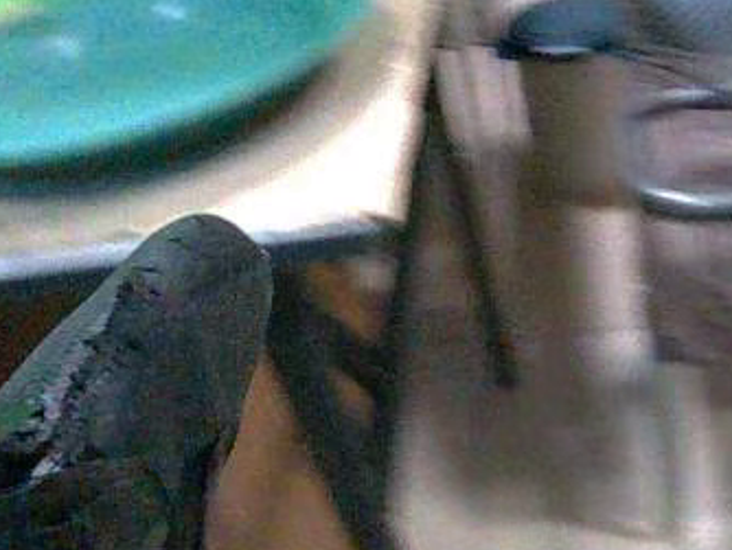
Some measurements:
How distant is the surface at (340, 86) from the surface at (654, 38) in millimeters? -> 459 mm
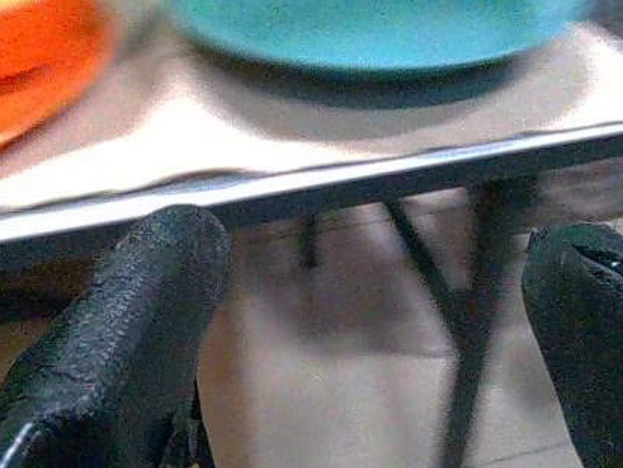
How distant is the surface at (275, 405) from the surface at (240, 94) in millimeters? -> 677 mm
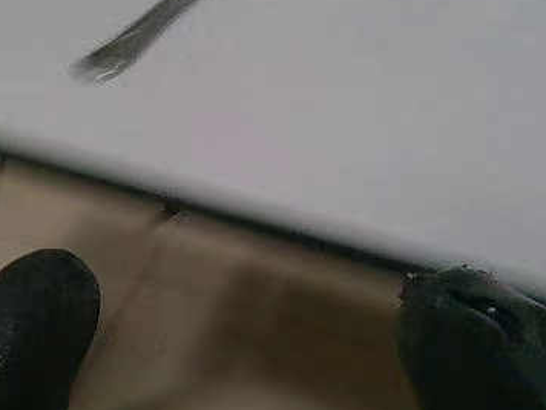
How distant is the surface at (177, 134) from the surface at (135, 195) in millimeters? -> 33 mm
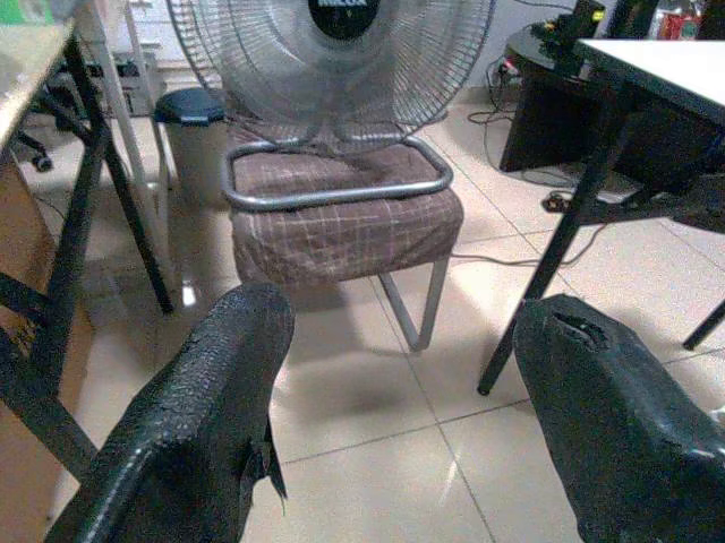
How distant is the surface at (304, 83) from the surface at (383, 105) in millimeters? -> 130 mm
